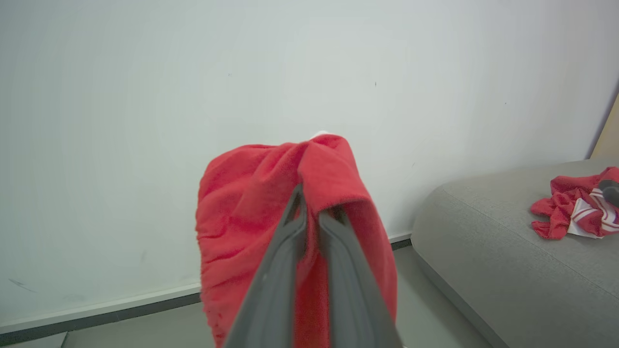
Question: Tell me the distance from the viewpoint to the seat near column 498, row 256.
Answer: 48.9 centimeters

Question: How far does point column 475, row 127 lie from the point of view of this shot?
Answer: 79.1 centimeters

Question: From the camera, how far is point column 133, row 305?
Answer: 54.9 centimeters

